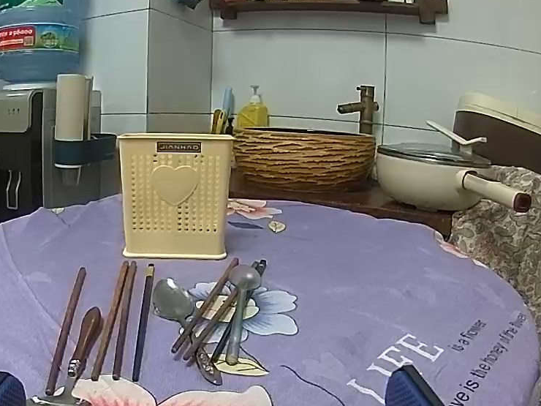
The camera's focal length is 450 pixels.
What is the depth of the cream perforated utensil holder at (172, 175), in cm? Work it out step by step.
Actual size ≈ 13.0 cm
Edges: (123, 195), (226, 196)
Apparent size = √((226 - 123)² + (196 - 195)²) = 103 px
Depth = focal length · actual size / apparent size = 450 · 13.0 / 103 = 56.8 cm
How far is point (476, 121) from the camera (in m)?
0.990
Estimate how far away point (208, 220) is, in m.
0.570
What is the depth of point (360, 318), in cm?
39.8
